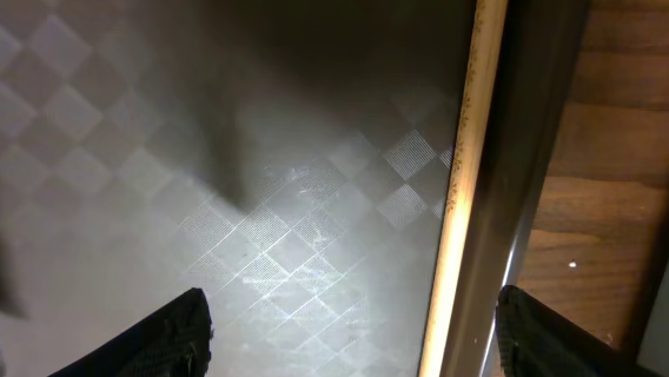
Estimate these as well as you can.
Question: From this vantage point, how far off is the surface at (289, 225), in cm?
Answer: about 12.6 cm

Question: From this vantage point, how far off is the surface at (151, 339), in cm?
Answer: about 7.5 cm

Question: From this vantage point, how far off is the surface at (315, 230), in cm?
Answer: about 12.7 cm

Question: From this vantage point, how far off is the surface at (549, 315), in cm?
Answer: about 7.6 cm

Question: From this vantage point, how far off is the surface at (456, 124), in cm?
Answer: about 11.5 cm

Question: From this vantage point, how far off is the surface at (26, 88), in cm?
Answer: about 10.7 cm

